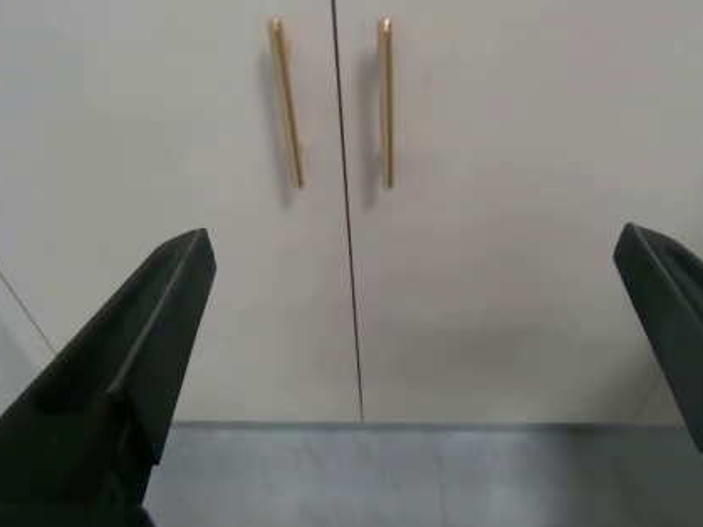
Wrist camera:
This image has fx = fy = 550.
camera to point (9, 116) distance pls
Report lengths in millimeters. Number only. 465
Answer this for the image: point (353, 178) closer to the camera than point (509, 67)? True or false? False.
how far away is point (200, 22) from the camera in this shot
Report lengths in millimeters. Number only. 398
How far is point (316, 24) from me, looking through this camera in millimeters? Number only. 393
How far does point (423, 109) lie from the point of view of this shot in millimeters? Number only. 438
